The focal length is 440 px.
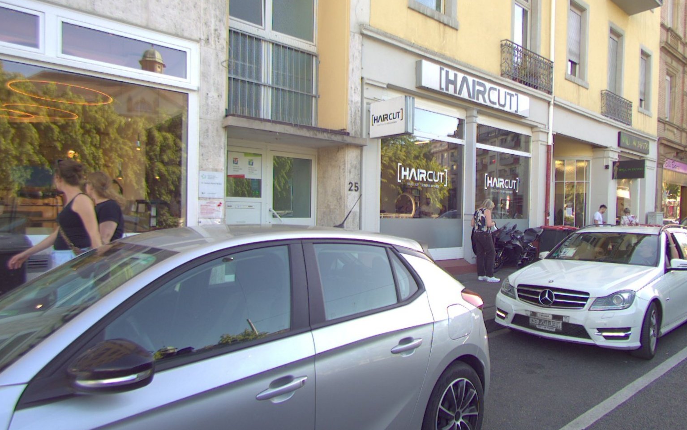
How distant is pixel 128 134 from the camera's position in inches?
377

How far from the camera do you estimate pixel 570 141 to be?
14901 millimetres

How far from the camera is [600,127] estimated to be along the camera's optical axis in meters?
13.9

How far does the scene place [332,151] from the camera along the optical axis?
8016 mm

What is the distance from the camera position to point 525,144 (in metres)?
11.7

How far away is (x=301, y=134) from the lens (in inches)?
280

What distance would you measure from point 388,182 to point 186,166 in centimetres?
993

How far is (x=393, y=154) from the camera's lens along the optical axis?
15.5 metres

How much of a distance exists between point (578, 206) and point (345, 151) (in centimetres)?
1263

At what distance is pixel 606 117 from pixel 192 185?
13.4 metres

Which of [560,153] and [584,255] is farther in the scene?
[560,153]

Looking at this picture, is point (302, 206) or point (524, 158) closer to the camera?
point (302, 206)

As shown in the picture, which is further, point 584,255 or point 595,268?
point 584,255

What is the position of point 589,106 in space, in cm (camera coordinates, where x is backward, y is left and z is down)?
(-1313, -750, -319)

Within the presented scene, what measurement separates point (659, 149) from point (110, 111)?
63.8 ft

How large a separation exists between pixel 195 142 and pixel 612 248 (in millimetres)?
6648

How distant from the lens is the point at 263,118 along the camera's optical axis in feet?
21.4

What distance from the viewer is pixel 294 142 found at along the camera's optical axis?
26.4 ft

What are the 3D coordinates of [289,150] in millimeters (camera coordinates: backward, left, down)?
(-8024, 970, -1102)

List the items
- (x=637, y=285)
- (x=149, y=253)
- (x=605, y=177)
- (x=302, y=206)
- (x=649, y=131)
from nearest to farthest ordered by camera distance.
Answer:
(x=149, y=253), (x=637, y=285), (x=302, y=206), (x=605, y=177), (x=649, y=131)

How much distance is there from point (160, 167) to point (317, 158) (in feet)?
8.83

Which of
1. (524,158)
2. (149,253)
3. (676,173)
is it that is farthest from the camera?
(676,173)

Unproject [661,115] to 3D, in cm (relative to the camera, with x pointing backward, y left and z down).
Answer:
(-1736, -1293, -389)
